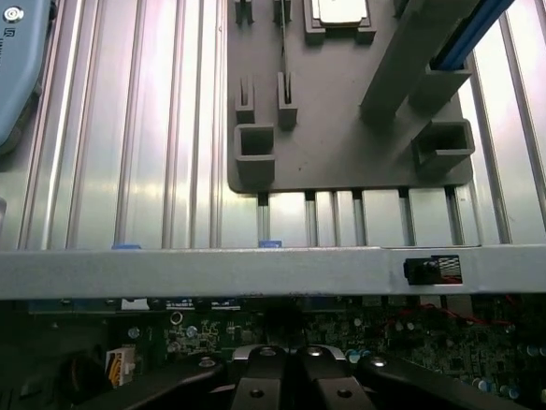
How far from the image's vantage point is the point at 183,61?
348mm

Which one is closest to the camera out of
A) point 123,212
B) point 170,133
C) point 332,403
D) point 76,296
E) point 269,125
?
point 332,403

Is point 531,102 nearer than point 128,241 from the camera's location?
No

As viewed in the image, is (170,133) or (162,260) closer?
(162,260)

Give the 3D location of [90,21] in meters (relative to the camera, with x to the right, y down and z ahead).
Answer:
(-0.180, -0.181, 0.358)

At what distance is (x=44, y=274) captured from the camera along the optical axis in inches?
4.84

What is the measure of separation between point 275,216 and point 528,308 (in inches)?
7.89

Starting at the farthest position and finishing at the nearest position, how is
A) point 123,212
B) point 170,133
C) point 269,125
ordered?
point 170,133 > point 123,212 > point 269,125

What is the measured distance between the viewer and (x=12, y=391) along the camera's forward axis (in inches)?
6.32

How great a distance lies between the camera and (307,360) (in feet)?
0.353

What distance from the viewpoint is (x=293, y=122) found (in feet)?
1.047

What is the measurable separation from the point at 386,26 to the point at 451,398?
35.1 centimetres

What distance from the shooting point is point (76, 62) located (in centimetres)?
34.5

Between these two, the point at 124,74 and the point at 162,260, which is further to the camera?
the point at 124,74

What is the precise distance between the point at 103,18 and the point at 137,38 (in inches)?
1.76

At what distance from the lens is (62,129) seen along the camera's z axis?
325mm

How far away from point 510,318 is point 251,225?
20.4 centimetres

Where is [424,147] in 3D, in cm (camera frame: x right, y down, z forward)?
(12.6, -4.8, 30.7)

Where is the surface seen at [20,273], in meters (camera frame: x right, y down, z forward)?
(-0.087, 0.024, 0.123)

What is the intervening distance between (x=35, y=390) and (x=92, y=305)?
6.5cm

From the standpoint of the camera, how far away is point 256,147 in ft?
0.963

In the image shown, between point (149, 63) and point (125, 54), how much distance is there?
0.083ft

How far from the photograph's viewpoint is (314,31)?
1.098 feet
